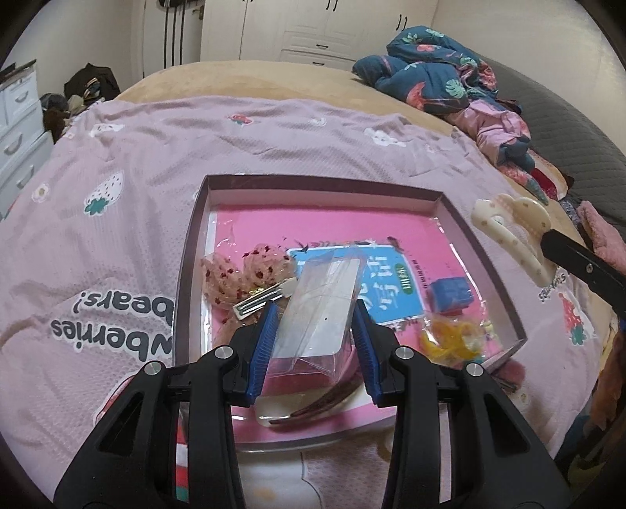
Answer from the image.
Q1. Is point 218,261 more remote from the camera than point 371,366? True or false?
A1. True.

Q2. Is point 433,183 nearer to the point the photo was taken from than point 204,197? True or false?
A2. False.

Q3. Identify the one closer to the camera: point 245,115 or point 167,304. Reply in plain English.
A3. Measured from the camera, the closer of point 245,115 and point 167,304 is point 167,304.

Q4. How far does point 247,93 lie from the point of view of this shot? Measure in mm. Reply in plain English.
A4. Point 247,93 appears at a camera distance of 549 mm.

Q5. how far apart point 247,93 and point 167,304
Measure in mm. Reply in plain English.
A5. Straight-line distance, point 247,93 to point 167,304: 618 mm.

